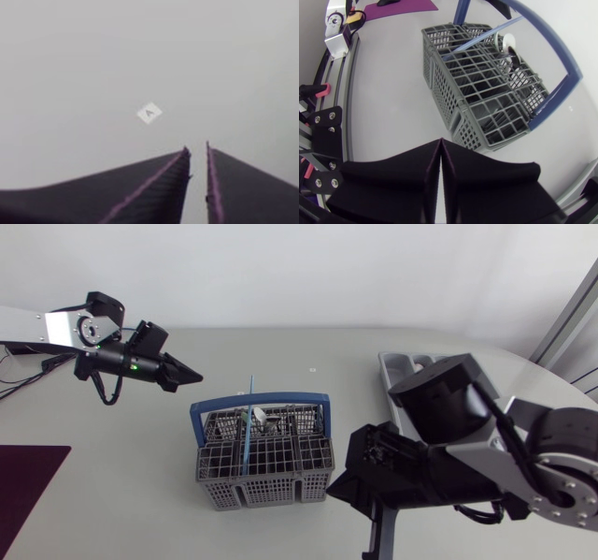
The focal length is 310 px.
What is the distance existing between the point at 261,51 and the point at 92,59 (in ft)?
0.579

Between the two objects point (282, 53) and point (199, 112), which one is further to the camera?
point (282, 53)

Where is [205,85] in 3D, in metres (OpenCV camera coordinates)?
(0.052, -0.025, 0.285)

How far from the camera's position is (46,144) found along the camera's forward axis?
0.261 meters

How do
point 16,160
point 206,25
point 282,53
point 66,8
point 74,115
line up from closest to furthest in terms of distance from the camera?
1. point 16,160
2. point 74,115
3. point 282,53
4. point 206,25
5. point 66,8

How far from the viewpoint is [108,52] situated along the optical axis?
31.4 cm

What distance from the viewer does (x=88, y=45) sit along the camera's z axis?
0.320m

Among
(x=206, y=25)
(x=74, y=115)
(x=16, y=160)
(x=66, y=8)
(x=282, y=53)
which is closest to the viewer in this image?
(x=16, y=160)

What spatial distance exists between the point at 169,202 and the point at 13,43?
0.311m

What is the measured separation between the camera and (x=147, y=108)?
27.5cm

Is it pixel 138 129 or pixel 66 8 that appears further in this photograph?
pixel 66 8

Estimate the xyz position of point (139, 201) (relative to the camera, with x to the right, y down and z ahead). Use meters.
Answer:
(-0.003, 0.018, 0.063)

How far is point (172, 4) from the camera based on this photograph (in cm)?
35.1

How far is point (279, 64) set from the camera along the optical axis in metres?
0.293

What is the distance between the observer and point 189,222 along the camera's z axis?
0.218 metres

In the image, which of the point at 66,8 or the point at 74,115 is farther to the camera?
the point at 66,8

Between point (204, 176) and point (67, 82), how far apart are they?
0.156 metres

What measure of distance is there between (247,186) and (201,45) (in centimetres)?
26.4

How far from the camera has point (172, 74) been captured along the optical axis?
0.294 m

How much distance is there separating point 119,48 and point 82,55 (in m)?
0.039

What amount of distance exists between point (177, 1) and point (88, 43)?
0.119 m

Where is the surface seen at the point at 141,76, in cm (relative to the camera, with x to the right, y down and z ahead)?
(-0.8, -3.4, 29.5)

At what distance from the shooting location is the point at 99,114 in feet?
0.899
